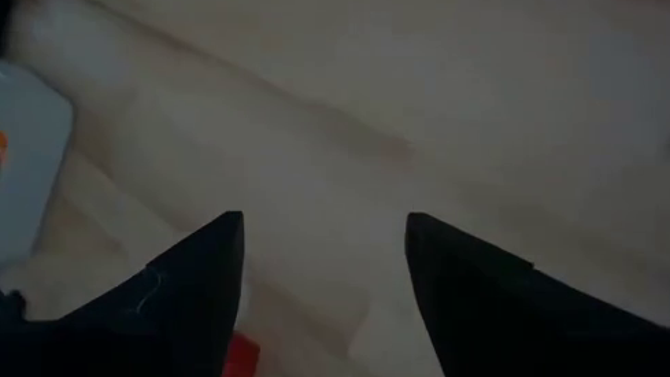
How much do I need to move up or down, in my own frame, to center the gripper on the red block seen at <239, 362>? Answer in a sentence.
According to the wrist camera, the red block seen at <239, 362> sits relative to the claw's center line at 19.0 centimeters down.
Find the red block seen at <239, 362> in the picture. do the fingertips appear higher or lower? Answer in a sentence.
In the picture, the fingertips appear higher than the red block seen at <239, 362>.
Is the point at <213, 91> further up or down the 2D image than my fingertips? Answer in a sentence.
The point at <213, 91> is further up in the 2D image.
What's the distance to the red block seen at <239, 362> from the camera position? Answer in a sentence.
Measured from the camera, the red block seen at <239, 362> is 30.9 centimeters away.
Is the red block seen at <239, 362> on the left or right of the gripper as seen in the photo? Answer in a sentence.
With respect to the fingers, the red block seen at <239, 362> is located on the left.
